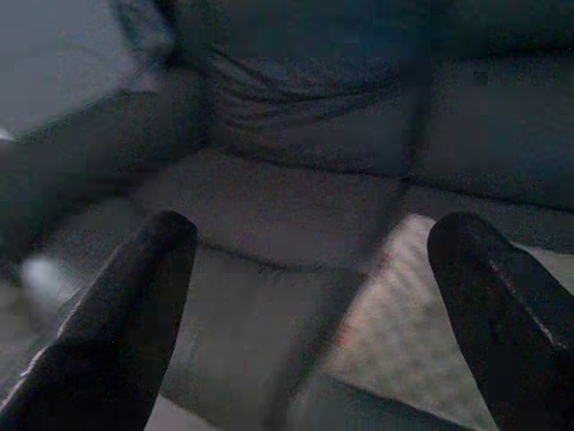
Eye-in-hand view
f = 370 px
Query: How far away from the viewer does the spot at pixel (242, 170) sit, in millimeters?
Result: Close to 843 millimeters.
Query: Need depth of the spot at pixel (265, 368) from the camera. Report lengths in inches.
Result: The depth is 17 inches.
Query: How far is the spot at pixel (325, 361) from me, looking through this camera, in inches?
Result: About 17 inches.
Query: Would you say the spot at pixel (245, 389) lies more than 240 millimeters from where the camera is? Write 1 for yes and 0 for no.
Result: 1
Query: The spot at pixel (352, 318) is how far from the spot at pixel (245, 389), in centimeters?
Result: It comes to 15 centimeters.
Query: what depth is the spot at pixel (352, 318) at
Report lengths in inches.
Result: Approximately 17 inches.
